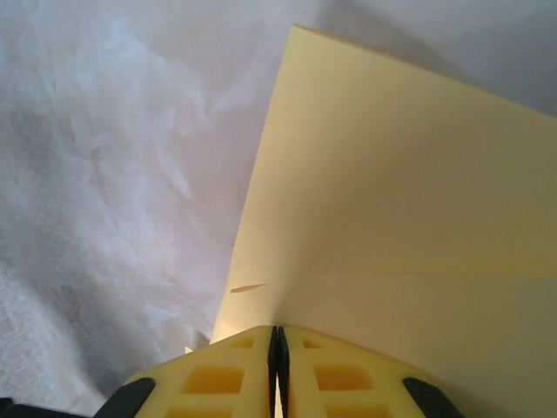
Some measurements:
> Tell me how far into the scene the spot at (456, 118) sits, measured from the camera.
Options: 12.1 centimeters | 5.7 centimeters | 25.4 centimeters
5.7 centimeters
> From where the camera stands, is the spot at (396, 243) or the spot at (56, 316) closer?
Options: the spot at (56, 316) | the spot at (396, 243)
the spot at (396, 243)
> Estimate the distance from the camera to the spot at (330, 365).
Options: 1.7 centimeters | 7.0 centimeters | 4.4 centimeters | 2.7 centimeters
7.0 centimeters
> What distance separates the paper at (400, 219) from the camera?
Options: 62.2 centimeters | 14.4 centimeters | 29.9 centimeters | 6.9 centimeters
6.9 centimeters
> Taking depth into account, what's the distance between the paper at (400, 219) and the spot at (396, 243)?
0.5 centimeters
> The spot at (217, 87) from the spot at (456, 118), distance?
Options: 2.8 centimeters | 5.5 centimeters | 10.6 centimeters | 1.5 centimeters
5.5 centimeters
> How far back from the lens is the spot at (372, 230)?
Options: 7.3 centimeters | 2.1 centimeters | 13.8 centimeters | 3.9 centimeters
7.3 centimeters
